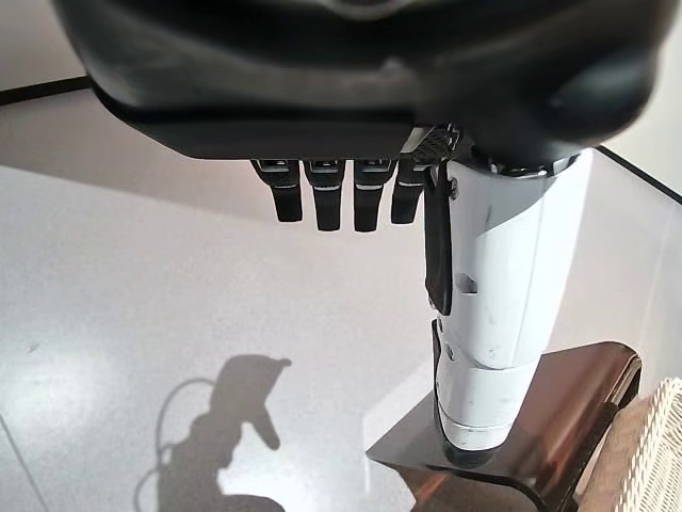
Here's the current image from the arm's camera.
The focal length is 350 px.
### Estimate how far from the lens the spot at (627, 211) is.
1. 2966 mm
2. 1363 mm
2. 1363 mm

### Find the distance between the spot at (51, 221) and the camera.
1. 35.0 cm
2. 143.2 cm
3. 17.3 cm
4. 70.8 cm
4. 70.8 cm

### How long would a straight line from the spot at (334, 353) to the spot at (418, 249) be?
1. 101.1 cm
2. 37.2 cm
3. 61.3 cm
2. 37.2 cm

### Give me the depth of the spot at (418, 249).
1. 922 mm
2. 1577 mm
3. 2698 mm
1. 922 mm

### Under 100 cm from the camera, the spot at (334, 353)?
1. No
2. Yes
2. Yes

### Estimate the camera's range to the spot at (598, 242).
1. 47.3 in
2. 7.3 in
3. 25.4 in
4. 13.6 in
1. 47.3 in

